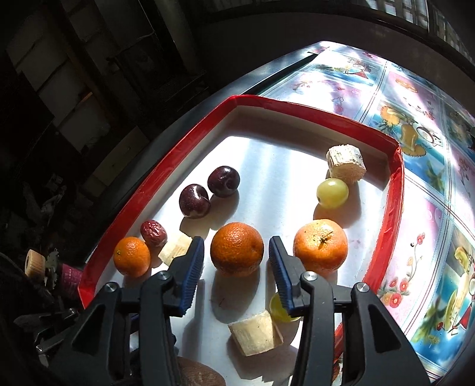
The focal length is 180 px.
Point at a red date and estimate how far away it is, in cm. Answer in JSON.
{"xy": [153, 233], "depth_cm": 14.2}
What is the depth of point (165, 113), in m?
1.186
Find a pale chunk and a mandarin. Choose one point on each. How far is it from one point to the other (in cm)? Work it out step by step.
Pale chunk: pixel (346, 164), depth: about 11.7 cm
Mandarin: pixel (237, 248), depth: about 10.5 cm
Gap across the image: about 9.9 cm
Depth gap = 11.7 - 10.5 = 1.2 cm
Total distance = sqrt(gap across the image^2 + depth gap^2) = sqrt(9.9^2 + 1.2^2) = 10.0 cm
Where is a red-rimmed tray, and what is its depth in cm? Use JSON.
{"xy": [166, 175], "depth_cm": 17.7}
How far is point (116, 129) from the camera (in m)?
1.383
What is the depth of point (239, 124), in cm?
20.8
